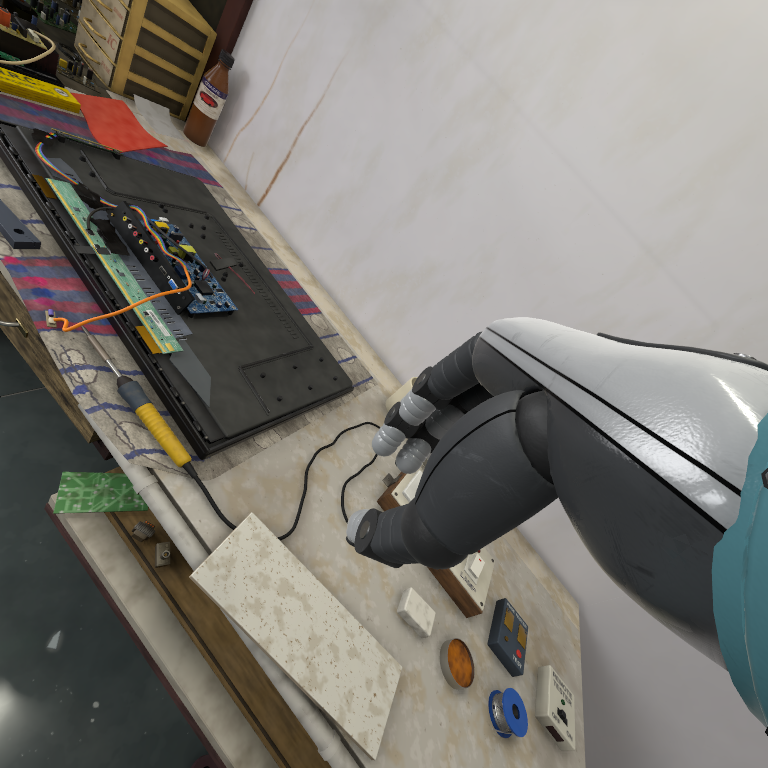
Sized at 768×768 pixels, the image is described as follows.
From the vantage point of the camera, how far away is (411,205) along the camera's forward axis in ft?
2.737

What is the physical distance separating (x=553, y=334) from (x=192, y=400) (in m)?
0.504

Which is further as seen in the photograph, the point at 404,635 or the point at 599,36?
the point at 599,36

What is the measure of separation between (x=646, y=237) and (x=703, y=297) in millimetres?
151

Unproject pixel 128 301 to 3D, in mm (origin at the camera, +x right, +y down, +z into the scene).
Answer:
(-369, -119, 506)

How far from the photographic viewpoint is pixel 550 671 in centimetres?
65.0

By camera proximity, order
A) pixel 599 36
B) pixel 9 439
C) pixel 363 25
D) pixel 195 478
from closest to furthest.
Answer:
pixel 195 478 → pixel 599 36 → pixel 363 25 → pixel 9 439

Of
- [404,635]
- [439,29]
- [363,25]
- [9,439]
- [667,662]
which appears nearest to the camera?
[404,635]

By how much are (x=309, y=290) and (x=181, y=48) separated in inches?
26.73

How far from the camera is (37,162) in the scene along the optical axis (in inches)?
21.75

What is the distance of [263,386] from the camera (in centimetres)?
58.7

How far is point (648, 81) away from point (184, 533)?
39.43 inches

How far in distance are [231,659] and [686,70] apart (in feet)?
3.788

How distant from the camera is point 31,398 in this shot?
3.400 ft

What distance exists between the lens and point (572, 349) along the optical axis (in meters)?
0.083

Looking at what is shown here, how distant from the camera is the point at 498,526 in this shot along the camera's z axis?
88 millimetres

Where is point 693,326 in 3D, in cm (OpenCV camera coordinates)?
(58.5, -10.9, 66.3)

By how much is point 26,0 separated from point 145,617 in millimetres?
1410

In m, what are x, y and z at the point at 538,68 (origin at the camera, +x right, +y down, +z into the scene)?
(0.293, -0.598, 0.664)

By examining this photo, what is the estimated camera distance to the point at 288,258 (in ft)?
3.168

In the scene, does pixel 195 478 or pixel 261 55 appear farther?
pixel 261 55

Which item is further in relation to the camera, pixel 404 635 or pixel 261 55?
pixel 261 55

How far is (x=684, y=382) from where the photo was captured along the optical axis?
57 mm
